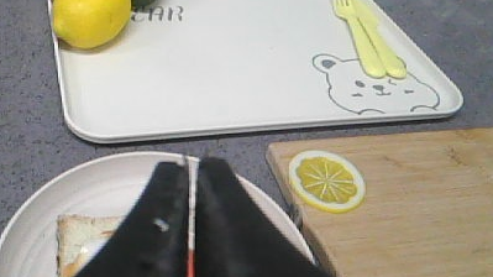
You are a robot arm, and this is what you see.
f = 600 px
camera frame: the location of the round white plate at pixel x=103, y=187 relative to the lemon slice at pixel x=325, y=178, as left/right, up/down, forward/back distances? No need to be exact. 6 inches left; 0 inches down; 1 inch back.
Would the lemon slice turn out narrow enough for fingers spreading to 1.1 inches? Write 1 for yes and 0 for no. 0
